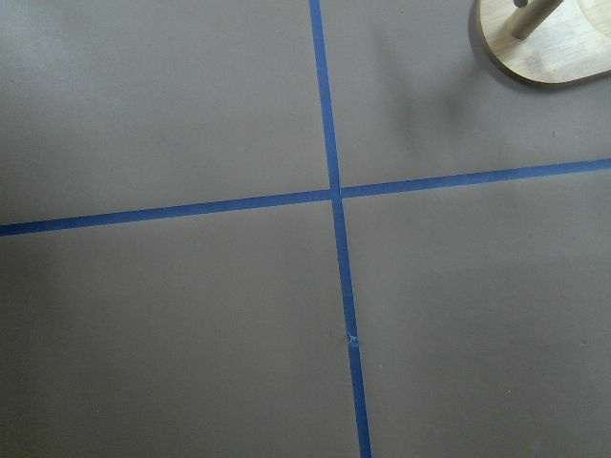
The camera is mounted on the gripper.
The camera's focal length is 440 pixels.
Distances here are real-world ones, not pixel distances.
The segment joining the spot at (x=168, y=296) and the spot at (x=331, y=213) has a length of 16.6 centimeters.
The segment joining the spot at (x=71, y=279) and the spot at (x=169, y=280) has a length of 9.0 centimeters.
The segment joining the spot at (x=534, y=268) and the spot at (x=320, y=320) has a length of 19.8 centimeters.
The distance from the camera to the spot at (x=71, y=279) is 40.4 centimeters.
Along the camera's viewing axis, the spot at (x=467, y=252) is 40.1 centimeters out.
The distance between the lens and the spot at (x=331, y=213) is 40.4 centimeters.
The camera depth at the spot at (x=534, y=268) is 40.0 centimeters.
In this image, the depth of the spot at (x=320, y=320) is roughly 40.0 centimeters.
